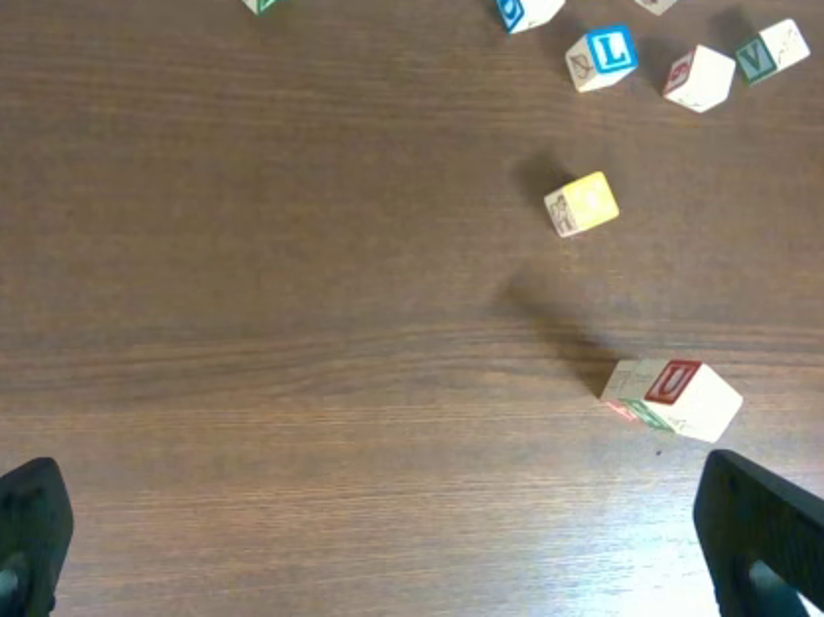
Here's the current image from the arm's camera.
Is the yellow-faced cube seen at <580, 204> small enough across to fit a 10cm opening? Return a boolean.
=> true
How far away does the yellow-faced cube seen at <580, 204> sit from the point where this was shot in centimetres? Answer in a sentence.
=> The yellow-faced cube seen at <580, 204> appears at a camera distance of 40.6cm.
